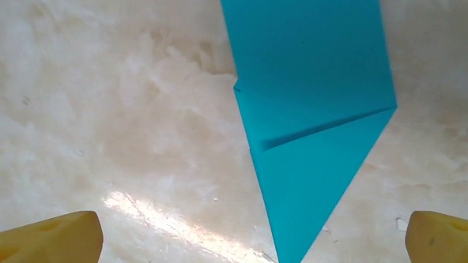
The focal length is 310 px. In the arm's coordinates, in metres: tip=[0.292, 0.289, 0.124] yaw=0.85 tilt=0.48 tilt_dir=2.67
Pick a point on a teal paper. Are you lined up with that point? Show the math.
Teal paper: pixel (315, 94)
Spot straight below the gripper: (273, 171)
Offset right in the image ≈ 0.026 m
Offset up in the image ≈ 0.047 m
Image right, in the arm's axes = (cos(yaw), sin(yaw)) = (cos(0.85), sin(0.85)) = (0.660, 0.751)
Image up, in the arm's axes = (-sin(yaw), cos(yaw)) = (-0.751, 0.660)
Move = offset right · image right + offset up · image up = 0.026 · (0.660, 0.751) + 0.047 · (-0.751, 0.660) = (-0.018, 0.051) m
New position = tip + move = (0.292, 0.289) + (-0.018, 0.051) = (0.274, 0.340) m
Distance to move = √((-0.018)² + 0.051²) = 0.054 m
Lined up (within 0.02 m)? 0.054 ≥ 0.02, so no
